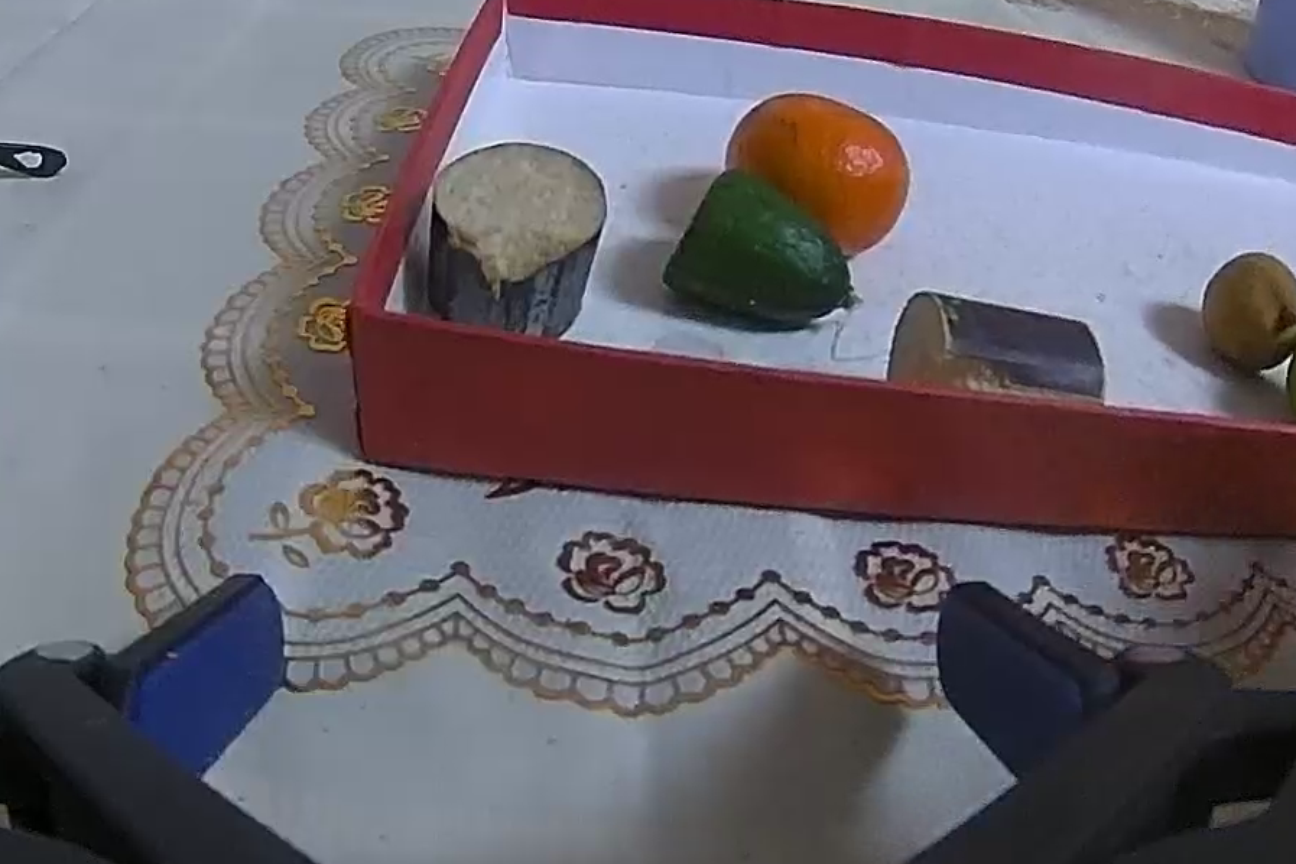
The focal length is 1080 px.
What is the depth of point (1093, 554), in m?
0.19
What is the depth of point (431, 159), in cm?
22.7
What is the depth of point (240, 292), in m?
0.23
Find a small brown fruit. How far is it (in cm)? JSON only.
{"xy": [1256, 314], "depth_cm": 22.9}
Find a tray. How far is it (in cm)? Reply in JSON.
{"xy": [1087, 184], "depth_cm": 30.9}
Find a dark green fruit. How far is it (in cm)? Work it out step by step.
Pixel: (750, 256)
Edge pixels: (690, 221), (840, 305)
Size in the image = sqrt((840 - 690)^2 + (305 - 221)^2) = 172 px
Real size ≈ 3.6 cm
Depth = focal length * real size / size in the image = 1080 * 3.6 / 172 = 22.6 cm
